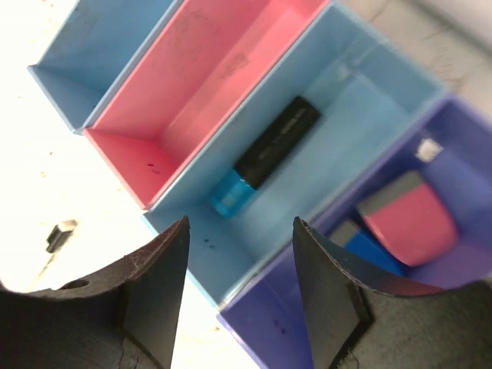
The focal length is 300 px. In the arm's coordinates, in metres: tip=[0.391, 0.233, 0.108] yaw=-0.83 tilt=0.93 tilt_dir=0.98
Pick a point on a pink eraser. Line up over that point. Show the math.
Pink eraser: at (405, 214)
Going straight down, the gripper lands at: (278, 214)
Offset right in the image ≈ 0.085 m
Offset up in the image ≈ 0.002 m
Image right, in the arm's axes = (cos(yaw), sin(yaw)) = (cos(-0.83), sin(-0.83)) = (0.675, -0.738)
Image up, in the arm's axes = (-sin(yaw), cos(yaw)) = (0.738, 0.675)
Move = offset right · image right + offset up · image up = 0.085 · (0.675, -0.738) + 0.002 · (0.738, 0.675) = (0.059, -0.061) m
Target = tip + move = (0.391, 0.233) + (0.059, -0.061) = (0.450, 0.172) m
Distance to move = √(0.059² + (-0.061)²) = 0.085 m
Already lined up (within 0.02 m)? 0.085 ≥ 0.02, so no
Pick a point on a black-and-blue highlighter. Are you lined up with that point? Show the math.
Black-and-blue highlighter: at (270, 149)
Going straight down, the gripper lands at: (278, 214)
Offset right in the image ≈ -0.001 m
Offset up in the image ≈ 0.049 m
Image right, in the arm's axes = (cos(yaw), sin(yaw)) = (cos(-0.83), sin(-0.83)) = (0.675, -0.738)
Image up, in the arm's axes = (-sin(yaw), cos(yaw)) = (0.738, 0.675)
Move = offset right · image right + offset up · image up = -0.001 · (0.675, -0.738) + 0.049 · (0.738, 0.675) = (0.035, 0.034) m
Target = tip + move = (0.391, 0.233) + (0.035, 0.034) = (0.426, 0.267) m
Distance to move = √(0.035² + 0.034²) = 0.049 m
Lined up (within 0.02 m)? 0.049 ≥ 0.02, so no
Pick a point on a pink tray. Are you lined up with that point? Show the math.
Pink tray: at (214, 51)
Going straight down, the gripper lands at: (278, 214)
Offset right in the image ≈ -0.045 m
Offset up in the image ≈ 0.128 m
Image right, in the arm's axes = (cos(yaw), sin(yaw)) = (cos(-0.83), sin(-0.83)) = (0.675, -0.738)
Image up, in the arm's axes = (-sin(yaw), cos(yaw)) = (0.738, 0.675)
Move = offset right · image right + offset up · image up = -0.045 · (0.675, -0.738) + 0.128 · (0.738, 0.675) = (0.064, 0.120) m
Target = tip + move = (0.391, 0.233) + (0.064, 0.120) = (0.455, 0.353) m
Distance to move = √(0.064² + 0.120²) = 0.136 m
Lined up (within 0.02 m)? 0.136 ≥ 0.02, so no
